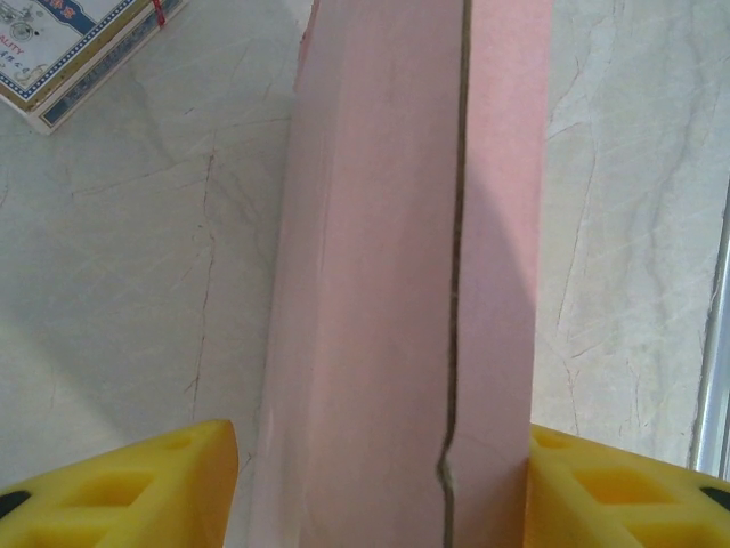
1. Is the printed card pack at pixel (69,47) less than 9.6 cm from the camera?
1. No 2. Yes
1. No
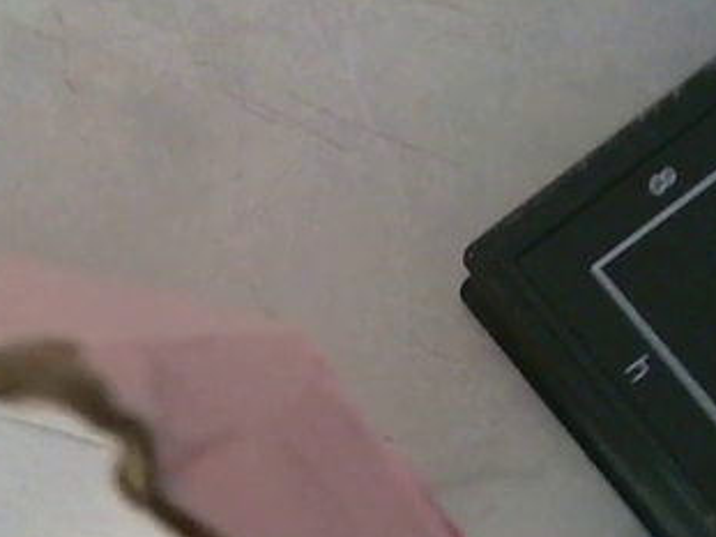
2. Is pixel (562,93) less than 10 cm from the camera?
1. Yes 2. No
2. No
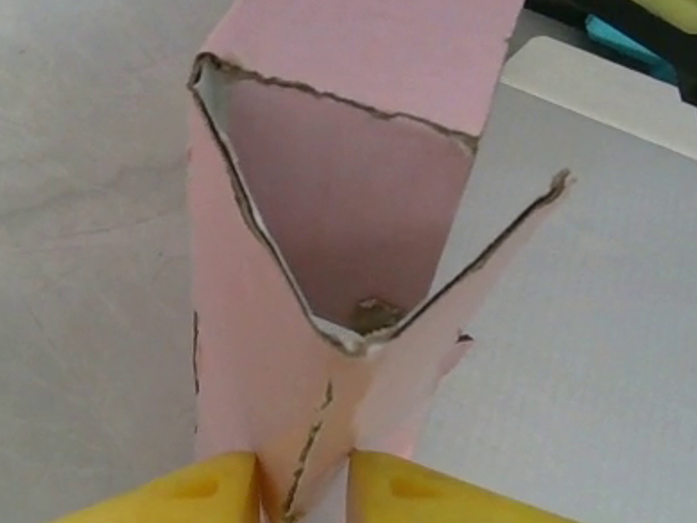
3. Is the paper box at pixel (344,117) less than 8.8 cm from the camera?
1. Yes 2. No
1. Yes
